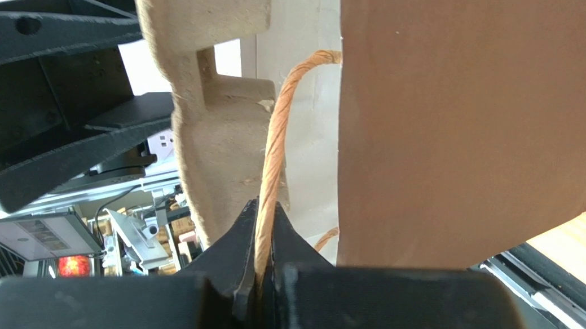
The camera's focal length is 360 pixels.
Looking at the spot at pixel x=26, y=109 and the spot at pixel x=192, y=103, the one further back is the spot at pixel x=26, y=109.
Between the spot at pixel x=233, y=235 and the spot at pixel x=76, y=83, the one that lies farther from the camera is the spot at pixel x=76, y=83.
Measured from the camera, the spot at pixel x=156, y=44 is 121 mm away.
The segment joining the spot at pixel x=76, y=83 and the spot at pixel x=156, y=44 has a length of 96 mm.
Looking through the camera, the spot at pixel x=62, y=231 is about 974 mm away.
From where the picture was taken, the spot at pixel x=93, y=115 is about 198 mm away.
